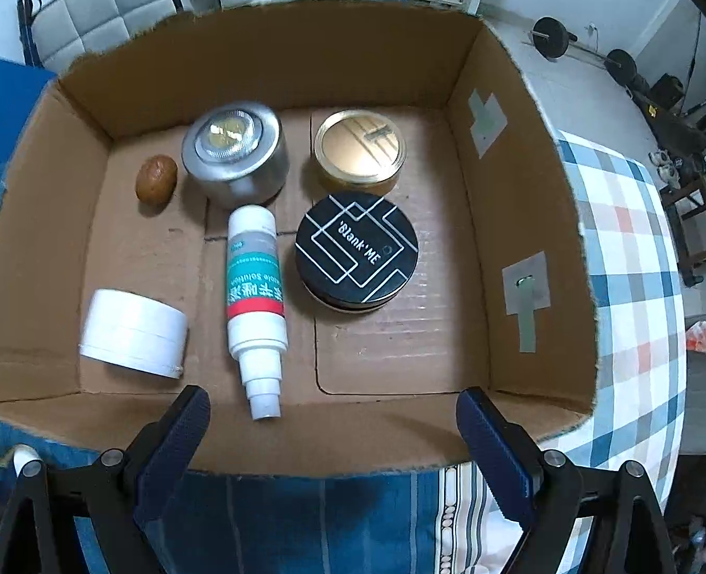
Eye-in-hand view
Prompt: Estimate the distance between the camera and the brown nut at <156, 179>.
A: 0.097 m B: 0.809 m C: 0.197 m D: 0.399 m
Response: C: 0.197 m

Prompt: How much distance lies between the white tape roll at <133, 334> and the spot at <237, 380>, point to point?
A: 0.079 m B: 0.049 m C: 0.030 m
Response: A: 0.079 m

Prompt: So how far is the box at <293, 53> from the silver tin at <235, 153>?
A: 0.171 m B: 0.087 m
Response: B: 0.087 m

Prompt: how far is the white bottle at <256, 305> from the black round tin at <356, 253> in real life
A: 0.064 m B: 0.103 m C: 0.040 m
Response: A: 0.064 m

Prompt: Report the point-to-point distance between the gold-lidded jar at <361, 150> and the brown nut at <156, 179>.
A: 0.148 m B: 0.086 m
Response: A: 0.148 m

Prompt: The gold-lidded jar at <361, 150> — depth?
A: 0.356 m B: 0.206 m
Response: B: 0.206 m

